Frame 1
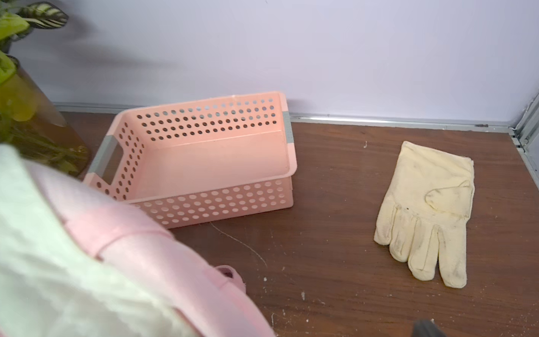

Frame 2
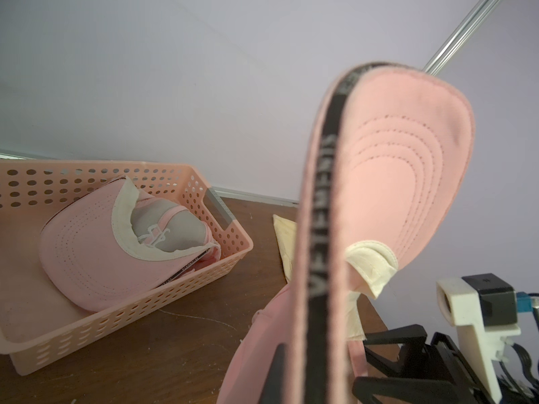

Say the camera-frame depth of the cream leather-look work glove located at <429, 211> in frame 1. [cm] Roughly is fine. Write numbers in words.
Thirty-eight centimetres
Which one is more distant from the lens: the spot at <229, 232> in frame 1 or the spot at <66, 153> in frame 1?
The spot at <66, 153> in frame 1
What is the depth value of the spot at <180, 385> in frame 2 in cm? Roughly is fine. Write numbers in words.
Twenty-eight centimetres
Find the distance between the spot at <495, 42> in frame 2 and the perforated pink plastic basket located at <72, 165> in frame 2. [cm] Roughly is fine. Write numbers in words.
Eighty-six centimetres
